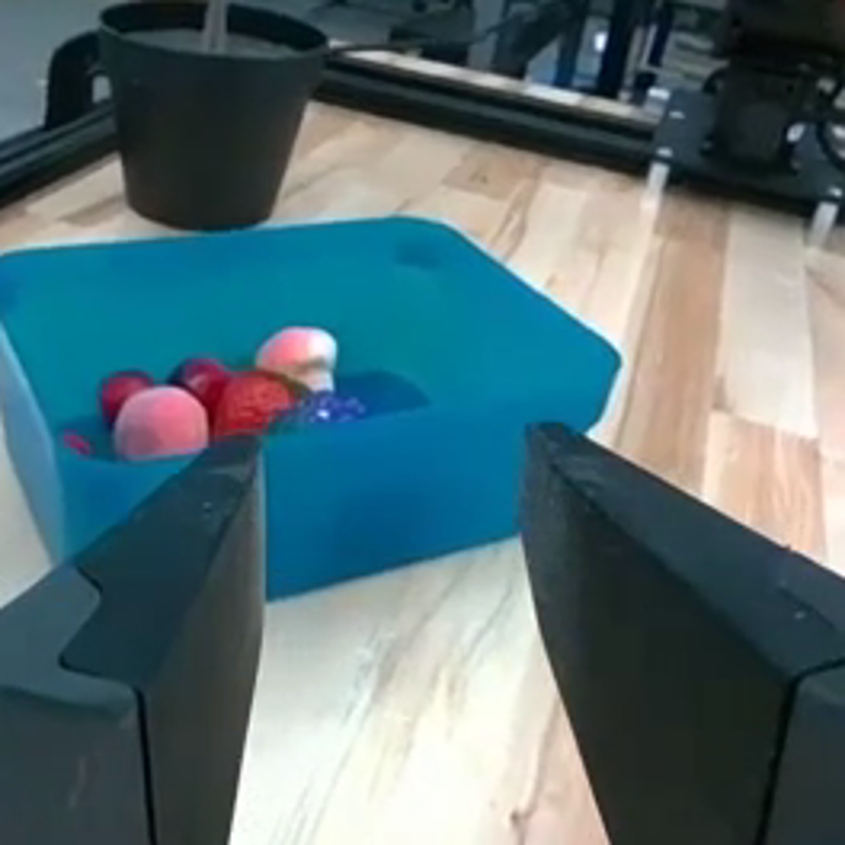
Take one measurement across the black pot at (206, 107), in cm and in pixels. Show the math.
Actual size ≈ 9.6 cm
Edges: (116, 115), (302, 115)
Size in pixels = 302 - 116 = 186 px
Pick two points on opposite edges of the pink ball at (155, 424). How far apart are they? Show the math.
Actual size ≈ 3.0 cm
Edges: (116, 424), (206, 424)
Size in pixels = 206 - 116 = 90 px
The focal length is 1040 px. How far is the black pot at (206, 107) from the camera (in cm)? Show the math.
Distance from the camera = focal length × actual size / size in pixels = 1040 × 9.6 / 186 = 53.7 cm
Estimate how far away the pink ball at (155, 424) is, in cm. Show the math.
Distance from the camera = focal length × actual size / size in pixels = 1040 × 3.0 / 90 = 34.7 cm
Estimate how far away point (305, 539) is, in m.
0.304
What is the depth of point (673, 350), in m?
0.504
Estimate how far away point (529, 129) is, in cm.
76.0
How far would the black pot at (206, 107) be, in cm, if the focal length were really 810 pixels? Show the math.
Distance from the camera = focal length × actual size / size in pixels = 810 × 9.6 / 186 = 41.8 cm
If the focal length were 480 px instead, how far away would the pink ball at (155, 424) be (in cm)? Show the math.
Distance from the camera = focal length × actual size / size in pixels = 480 × 3.0 / 90 = 16.0 cm
